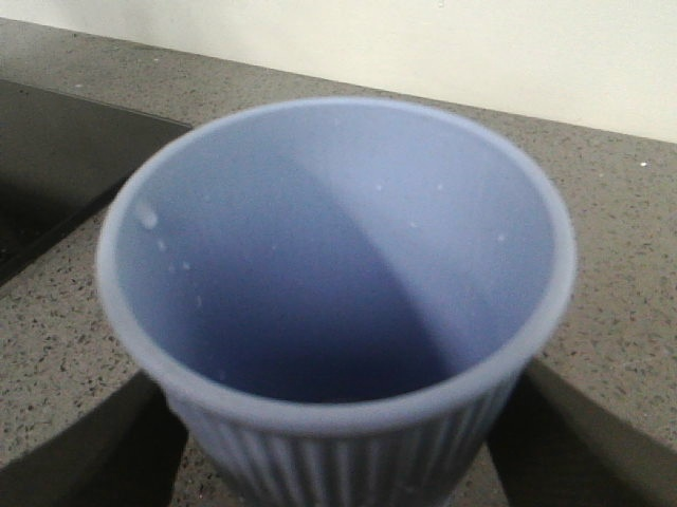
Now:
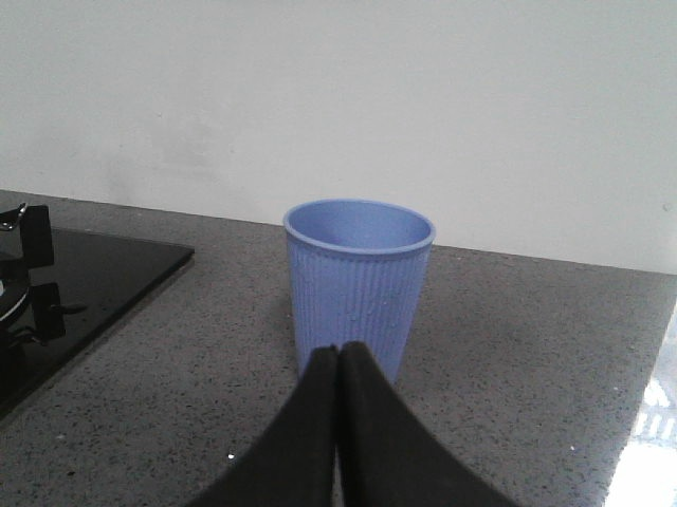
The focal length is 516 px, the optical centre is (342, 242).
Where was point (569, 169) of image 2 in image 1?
out of view
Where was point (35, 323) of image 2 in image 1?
out of view
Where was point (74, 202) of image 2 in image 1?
[86, 38]
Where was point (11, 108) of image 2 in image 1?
out of view
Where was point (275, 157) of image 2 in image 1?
out of view
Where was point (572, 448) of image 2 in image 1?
out of view
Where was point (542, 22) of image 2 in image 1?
out of view
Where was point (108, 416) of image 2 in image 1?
out of view
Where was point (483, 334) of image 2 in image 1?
[665, 372]
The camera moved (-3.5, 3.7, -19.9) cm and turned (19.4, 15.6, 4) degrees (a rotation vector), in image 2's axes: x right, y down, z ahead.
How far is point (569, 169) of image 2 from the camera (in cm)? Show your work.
Same point in image 1: out of view, so can't triangulate
Depth: about 51.1 cm
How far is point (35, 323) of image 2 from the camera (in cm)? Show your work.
Same point in image 1: out of view, so can't triangulate
Depth: about 34.8 cm
